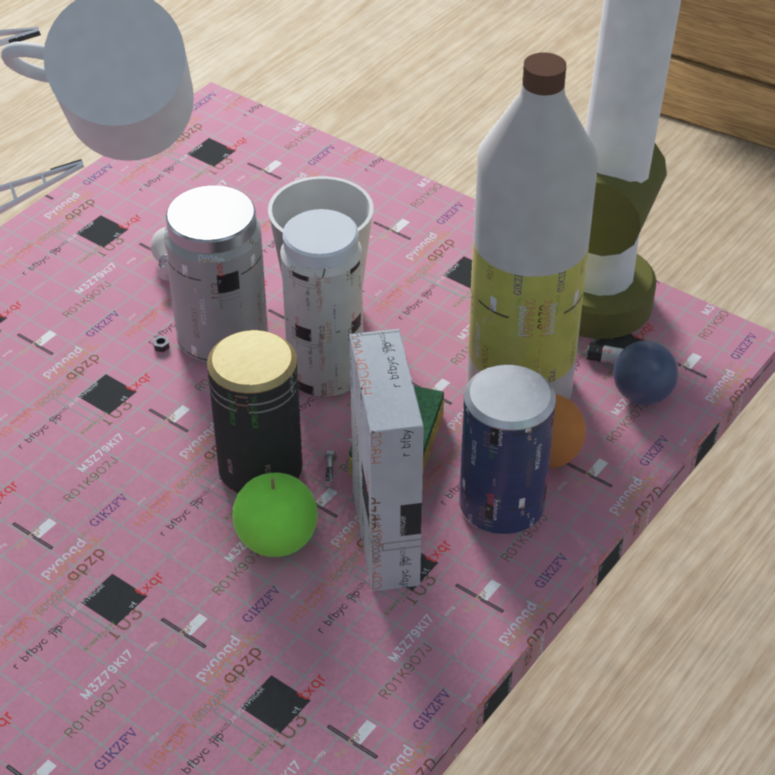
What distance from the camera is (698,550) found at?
2313mm

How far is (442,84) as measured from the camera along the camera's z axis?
316.2 cm

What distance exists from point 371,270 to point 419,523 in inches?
14.51

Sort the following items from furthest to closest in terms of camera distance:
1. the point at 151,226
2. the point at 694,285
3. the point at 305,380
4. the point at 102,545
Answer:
the point at 694,285, the point at 151,226, the point at 305,380, the point at 102,545

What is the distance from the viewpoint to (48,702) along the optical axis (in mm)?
1110

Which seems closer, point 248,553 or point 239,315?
point 248,553

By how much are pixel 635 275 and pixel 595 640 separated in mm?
932

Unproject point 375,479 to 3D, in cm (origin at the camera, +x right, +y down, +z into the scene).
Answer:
(-0.8, 6.3, 109.4)

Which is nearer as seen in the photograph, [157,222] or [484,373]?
[484,373]

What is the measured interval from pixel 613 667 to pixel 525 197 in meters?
1.161

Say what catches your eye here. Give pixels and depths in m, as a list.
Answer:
- box (387,458): 1.082 m
- bolt (329,466): 1.258 m

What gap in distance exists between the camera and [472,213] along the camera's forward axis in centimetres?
149.9

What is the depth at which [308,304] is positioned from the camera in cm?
124.8

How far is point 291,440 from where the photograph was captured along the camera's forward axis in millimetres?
1215

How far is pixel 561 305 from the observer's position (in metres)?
1.224

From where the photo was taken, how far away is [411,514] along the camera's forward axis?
1.126 meters

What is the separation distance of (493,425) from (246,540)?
20.1cm

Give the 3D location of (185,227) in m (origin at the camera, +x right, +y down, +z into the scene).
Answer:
(-0.159, -0.126, 1.268)
